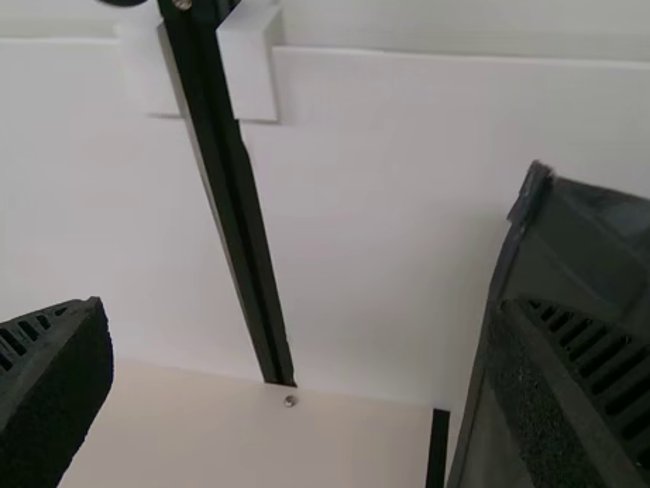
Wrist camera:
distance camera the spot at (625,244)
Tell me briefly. 222 millimeters.
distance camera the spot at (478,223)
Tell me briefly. 405 millimeters.
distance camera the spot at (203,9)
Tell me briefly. 334 millimeters.
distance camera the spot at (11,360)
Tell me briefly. 87 millimeters.
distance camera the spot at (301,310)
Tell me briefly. 527 millimeters.
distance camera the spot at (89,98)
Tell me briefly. 412 millimeters.
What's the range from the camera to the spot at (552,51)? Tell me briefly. 463 millimeters, roughly.
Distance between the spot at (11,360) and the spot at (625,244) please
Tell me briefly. About 220 millimeters apart.
